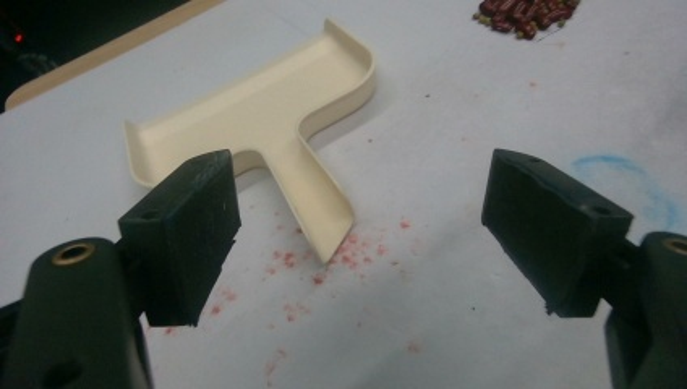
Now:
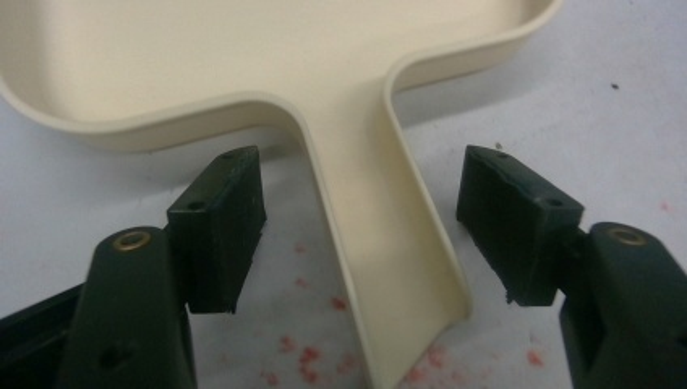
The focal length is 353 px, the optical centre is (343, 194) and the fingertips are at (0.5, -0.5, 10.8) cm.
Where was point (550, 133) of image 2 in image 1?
[396, 127]
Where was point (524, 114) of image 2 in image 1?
[381, 123]
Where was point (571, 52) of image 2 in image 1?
[401, 88]
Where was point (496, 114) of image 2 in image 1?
[367, 127]
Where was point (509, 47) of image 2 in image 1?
[364, 92]
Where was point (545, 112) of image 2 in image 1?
[392, 118]
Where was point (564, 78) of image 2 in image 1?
[400, 100]
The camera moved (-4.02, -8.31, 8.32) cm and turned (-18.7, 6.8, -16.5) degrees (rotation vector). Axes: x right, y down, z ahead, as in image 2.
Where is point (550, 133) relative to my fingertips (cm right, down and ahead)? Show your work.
In image 1: (396, 127)
Lens distortion: small
Without the rotation = (396, 127) rotated by (18.7, -6.8, 16.5) degrees = (394, 13)
Parallax in x = 394 - 550 = -156 px
Pixels from centre = 394 - 343 = 51 px
Depth = (focal length * move right - pixels from centre * move ahead) / parallax = (353 * (-4.02) - 51 * 8.32) / (-156) = (-1419.06 - 424.32) / (-156) = -1843.38 / (-156) = 11.8 cm
Right of the camera = (x - centre x) * depth / focal length = (550 - 343) * 11.8 / 353 = 6.9 cm
Down from the camera = (y - centre y) * depth / focal length = (133 - 194) * 11.8 / 353 = -2.0 cm
From the fingertips = (right, down, depth) - fingertips = (6.9, -2.0, 11.8) - (0.5, -0.5, 10.8) = (6.4, -1.5, 1.0) cm
Between the fingers? no
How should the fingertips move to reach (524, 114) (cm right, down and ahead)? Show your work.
In image 1: (381, 123)
Lens distortion: small
Without the rotation = (381, 123) rotated by (18.7, -6.8, 16.5) degrees = (380, 3)
Parallax in x = 380 - 524 = -144 px
Pixels from centre = 380 - 343 = 37 px
Depth = (focal length * move right - pixels from centre * move ahead) / parallax = (353 * (-4.02) - 37 * 8.32) / (-144) = (-1419.06 - 307.84) / (-144) = -1726.9 / (-144) = 12.0 cm
Right of the camera = (x - centre x) * depth / focal length = (524 - 343) * 12.0 / 353 = 6.2 cm
Down from the camera = (y - centre y) * depth / focal length = (114 - 194) * 12.0 / 353 = -2.7 cm
From the fingertips = (right, down, depth) - fingertips = (6.2, -2.7, 12.0) - (0.5, -0.5, 10.8) = (5.7, -2.2, 1.2) cm
Between the fingers? no
